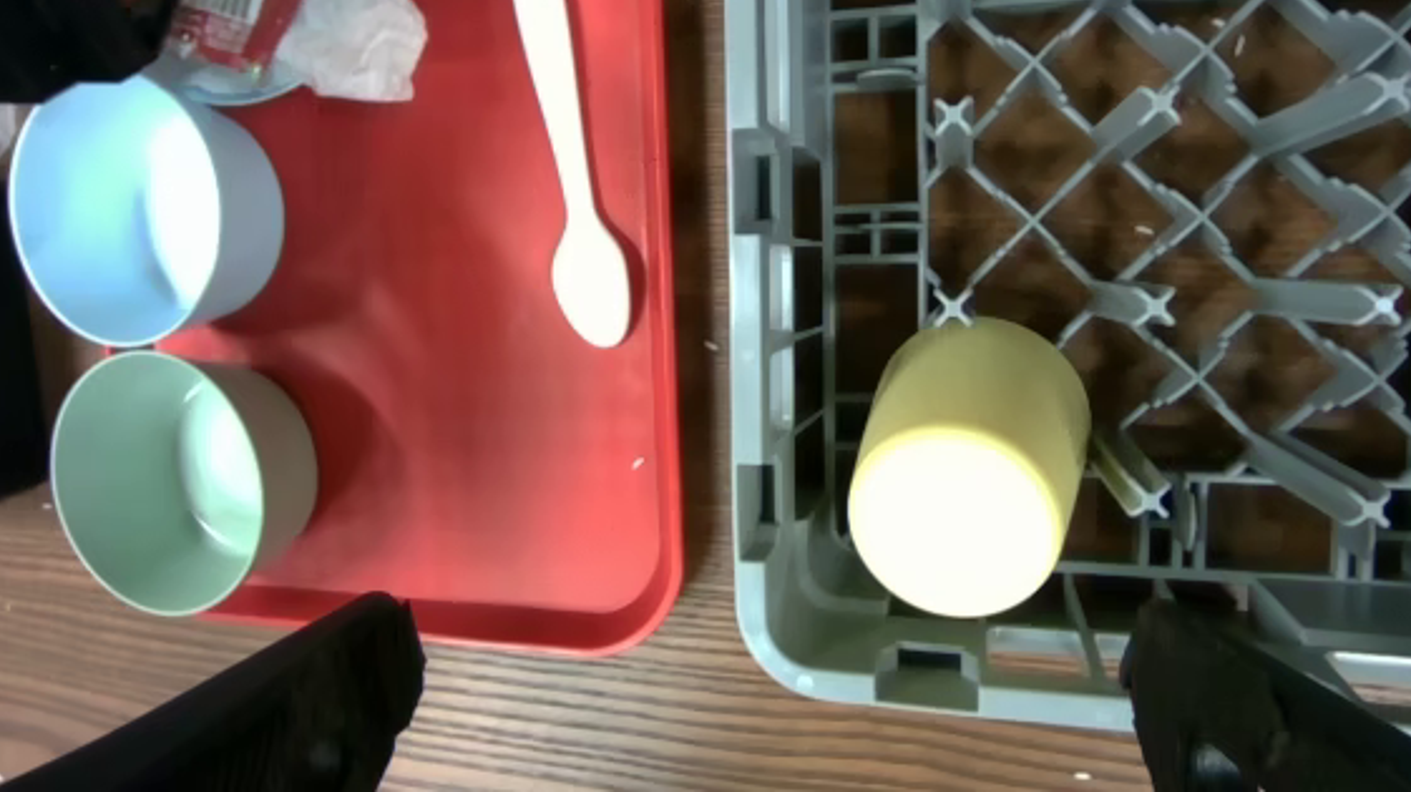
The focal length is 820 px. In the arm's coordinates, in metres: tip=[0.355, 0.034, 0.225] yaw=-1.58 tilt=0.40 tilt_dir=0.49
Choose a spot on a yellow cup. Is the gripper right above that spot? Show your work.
Yellow cup: at (972, 453)
Where the gripper would land: (864, 434)
Offset right in the image ≈ 0.027 m
Offset up in the image ≈ -0.002 m
Image right, in the arm's axes = (cos(yaw), sin(yaw)) = (cos(-1.58), sin(-1.58)) = (-0.009, -1.000)
Image up, in the arm's axes = (-sin(yaw), cos(yaw)) = (1.000, -0.009)
Move = offset right · image right + offset up · image up = 0.027 · (-0.009, -1.000) + (-0.002) · (1.000, -0.009) = (-0.002, -0.027) m
Goal = tip + move = (0.355, 0.034) + (-0.002, -0.027) = (0.353, 0.007) m
Distance to move = √((-0.002)² + (-0.027)²) = 0.027 m
Lined up (within 0.02 m)? 0.027 ≥ 0.02, so no
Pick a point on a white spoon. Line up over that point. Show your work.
White spoon: at (587, 262)
Where the gripper would land: (864, 434)
Offset right in the image ≈ -0.124 m
Offset up in the image ≈ 0.047 m
Image right, in the arm's axes = (cos(yaw), sin(yaw)) = (cos(-1.58), sin(-1.58)) = (-0.009, -1.000)
Image up, in the arm's axes = (-sin(yaw), cos(yaw)) = (1.000, -0.009)
Move = offset right · image right + offset up · image up = -0.124 · (-0.009, -1.000) + 0.047 · (1.000, -0.009) = (0.048, 0.124) m
Goal = tip + move = (0.355, 0.034) + (0.048, 0.124) = (0.403, 0.158) m
Distance to move = √(0.048² + 0.124²) = 0.133 m
Lined up already (within 0.02 m)? 0.133 ≥ 0.02, so no
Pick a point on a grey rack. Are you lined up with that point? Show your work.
Grey rack: at (1404, 632)
Where the gripper would land: (864, 434)
Offset right in the image ≈ 0.159 m
Offset up in the image ≈ -0.066 m
Image right, in the arm's axes = (cos(yaw), sin(yaw)) = (cos(-1.58), sin(-1.58)) = (-0.009, -1.000)
Image up, in the arm's axes = (-sin(yaw), cos(yaw)) = (1.000, -0.009)
Move = offset right · image right + offset up · image up = 0.159 · (-0.009, -1.000) + (-0.066) · (1.000, -0.009) = (-0.067, -0.158) m
Goal = tip + move = (0.355, 0.034) + (-0.067, -0.158) = (0.288, -0.124) m
Distance to move = √((-0.067)² + (-0.158)²) = 0.172 m
Lined up (within 0.02 m)? 0.172 ≥ 0.02, so no
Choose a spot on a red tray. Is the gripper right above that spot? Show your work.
Red tray: at (491, 428)
Where the gripper would land: (864, 434)
Offset right in the image ≈ -0.177 m
Offset up in the image ≈ -0.027 m
Image right, in the arm's axes = (cos(yaw), sin(yaw)) = (cos(-1.58), sin(-1.58)) = (-0.009, -1.000)
Image up, in the arm's axes = (-sin(yaw), cos(yaw)) = (1.000, -0.009)
Move = offset right · image right + offset up · image up = -0.177 · (-0.009, -1.000) + (-0.027) · (1.000, -0.009) = (-0.025, 0.177) m
Goal = tip + move = (0.355, 0.034) + (-0.025, 0.177) = (0.330, 0.211) m
Distance to move = √((-0.025)² + 0.177²) = 0.179 m
Lined up (within 0.02 m)? 0.179 ≥ 0.02, so no
